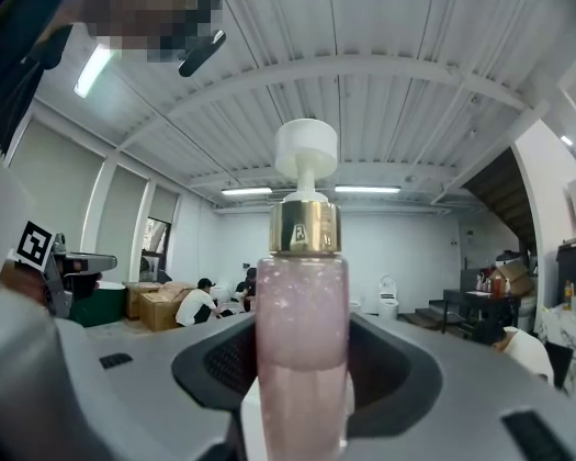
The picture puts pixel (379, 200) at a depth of 3.61 m.
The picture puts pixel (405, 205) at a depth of 3.27 m.
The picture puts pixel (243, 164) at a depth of 2.93 m.
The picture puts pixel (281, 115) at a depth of 1.79 m.
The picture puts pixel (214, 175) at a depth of 3.28 m.
